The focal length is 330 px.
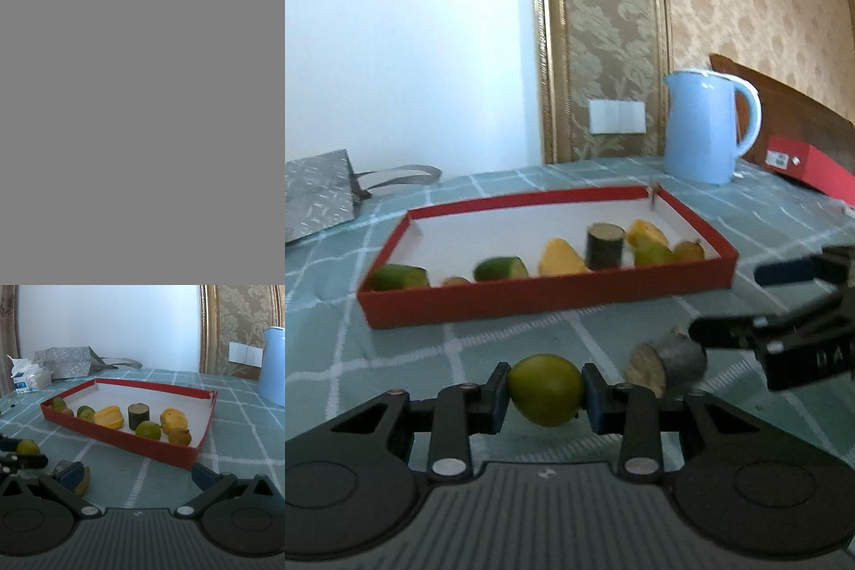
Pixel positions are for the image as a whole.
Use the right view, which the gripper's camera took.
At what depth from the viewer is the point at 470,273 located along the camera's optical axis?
293mm

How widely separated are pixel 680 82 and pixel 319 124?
0.797 meters

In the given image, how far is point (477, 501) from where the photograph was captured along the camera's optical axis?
4.9 centimetres

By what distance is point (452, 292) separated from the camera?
0.222m

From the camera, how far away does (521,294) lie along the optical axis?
234 mm

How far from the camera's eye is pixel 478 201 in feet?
1.252

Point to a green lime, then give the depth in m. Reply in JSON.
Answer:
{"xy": [545, 388], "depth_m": 0.125}

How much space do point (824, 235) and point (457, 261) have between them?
0.537 metres

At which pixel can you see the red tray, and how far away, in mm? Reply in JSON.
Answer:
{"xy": [550, 294], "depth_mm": 240}

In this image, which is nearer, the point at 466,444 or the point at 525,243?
the point at 466,444

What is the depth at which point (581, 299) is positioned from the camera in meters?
0.248

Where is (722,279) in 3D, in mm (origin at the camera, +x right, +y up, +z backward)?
(136, 6, -269)

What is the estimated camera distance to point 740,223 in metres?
0.421

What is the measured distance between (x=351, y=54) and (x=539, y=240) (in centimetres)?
68.4

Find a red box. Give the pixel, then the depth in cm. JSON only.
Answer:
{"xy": [812, 164], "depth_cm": 60.2}

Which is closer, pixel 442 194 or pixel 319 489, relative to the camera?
pixel 319 489

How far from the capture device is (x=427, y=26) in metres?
0.539

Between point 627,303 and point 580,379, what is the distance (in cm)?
13.7

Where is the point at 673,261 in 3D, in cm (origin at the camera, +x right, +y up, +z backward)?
(9.0, 2.0, -27.3)

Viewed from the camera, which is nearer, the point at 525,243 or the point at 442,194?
the point at 525,243
